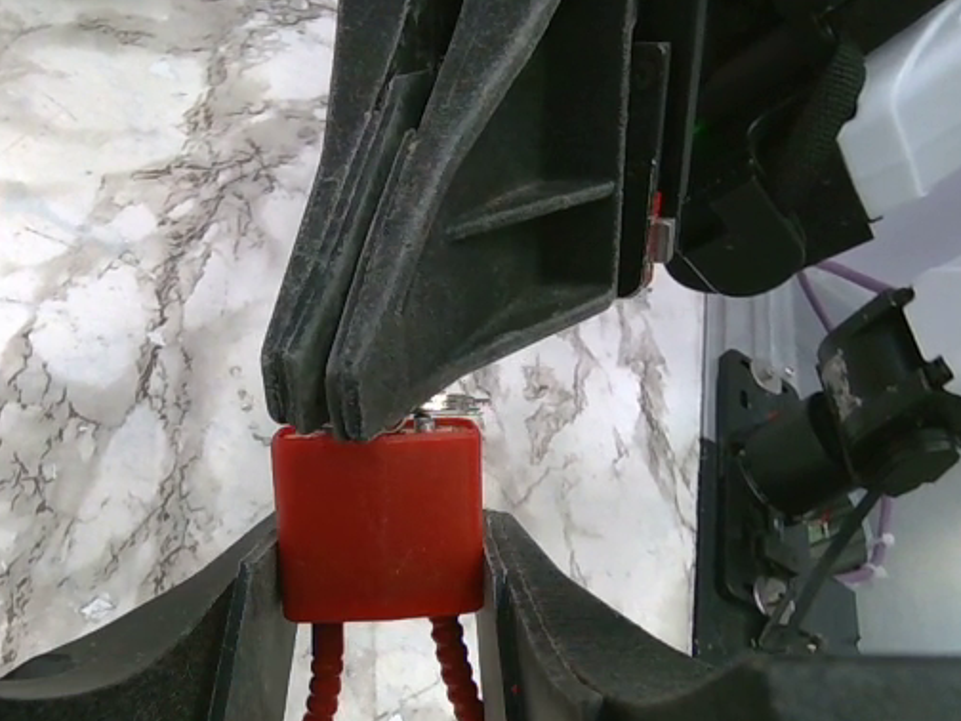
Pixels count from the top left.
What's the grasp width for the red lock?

The red lock measures 32mm across.

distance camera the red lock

From the viewpoint of this photo, the red lock is 116mm away.

